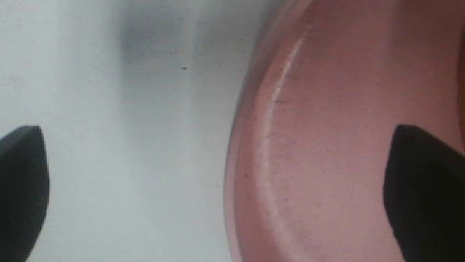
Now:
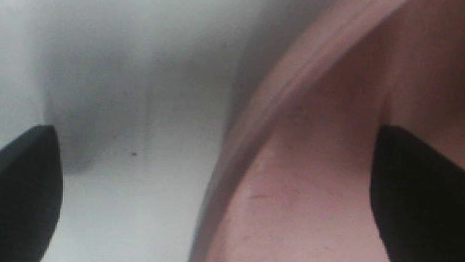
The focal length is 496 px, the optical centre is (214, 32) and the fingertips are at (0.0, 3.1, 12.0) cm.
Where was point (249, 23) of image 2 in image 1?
out of view
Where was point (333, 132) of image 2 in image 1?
[334, 48]
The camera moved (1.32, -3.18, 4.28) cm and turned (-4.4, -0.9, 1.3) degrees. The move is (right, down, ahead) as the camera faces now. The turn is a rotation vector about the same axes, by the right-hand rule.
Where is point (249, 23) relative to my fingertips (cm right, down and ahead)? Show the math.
In image 1: out of view, so can't triangulate
Estimated depth ≈ 11.9 cm
Right of the camera = (x − centre x) × depth ÷ focal length = (249 − 214) × 11.9 ÷ 496 = 0.8 cm
Down from the camera = (y − centre y) × depth ÷ focal length = (23 − 32) × 11.9 ÷ 496 = -0.2 cm
Offset = (right, down, depth) − fingertips = (0.8, -0.2, 11.9) − (0.0, 3.1, 12.0) = (0.8, -3.3, -0.1) cm
Between the fingers? no
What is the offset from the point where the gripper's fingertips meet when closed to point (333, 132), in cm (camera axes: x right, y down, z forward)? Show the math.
In image 1: (334, 48)
Lens distortion: small
With the camera's turn undone = (334, 48) rotated by (4.4, 0.9, -1.3) degrees = (342, 7)
Disparity in y = 7 − 132 = -125 px
Pixels from centre = 7 − 32 = -25 px
Depth = (focal length × move down − pixels from centre × move ahead) ÷ disparity = (496 × (-3.18) − (-25) × 4.28) ÷ (-125) = (-1577.28 − (-107)) ÷ (-125) = -1470.28 ÷ (-125) = 11.8 cm
Right of the camera = (x − centre x) × depth ÷ focal length = (333 − 214) × 11.8 ÷ 496 = 2.8 cm
Down from the camera = (y − centre y) × depth ÷ focal length = (132 − 32) × 11.8 ÷ 496 = 2.4 cm
Offset = (right, down, depth) − fingertips = (2.8, 2.4, 11.8) − (0.0, 3.1, 12.0) = (2.8, -0.7, -0.2) cm
Between the fingers? maybe
